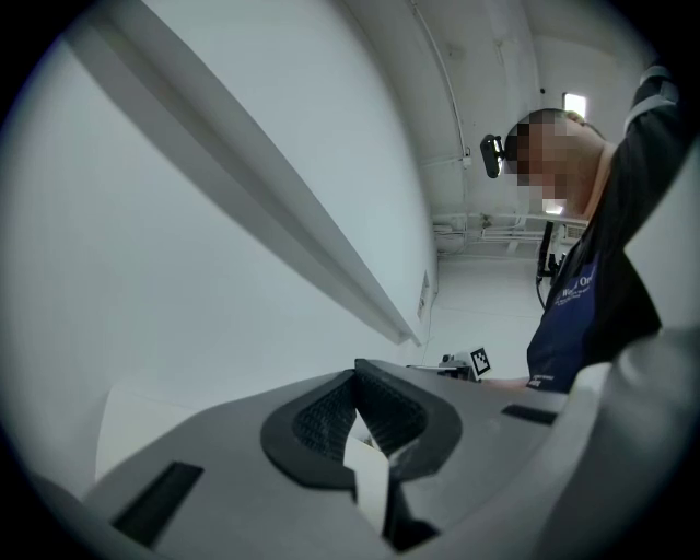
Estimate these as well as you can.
Input: The surface at (321, 255) to the surface at (363, 312), how far? Reply in plain English.
Output: Around 53.3cm.
Input: How far does the surface at (260, 370) lie from the point of view of this shot? Reply in plain English.
Output: 49.9cm from the camera.
Input: distance from camera to the surface at (421, 293)? Reply in plain English.
Output: The depth is 185.2cm.
Input: Depth estimate for the surface at (481, 219), please. Reply in plain English.
Output: It's roughly 167.1cm from the lens.
Input: How far would I have to move to get from the surface at (310, 191) to the surface at (481, 219) in a straight line? Reply in plain English.
Output: roughly 216.6cm
Input: What distance separates the surface at (310, 191) from the camera? Reply in plain English.
Output: The surface at (310, 191) sits about 43.6cm away.
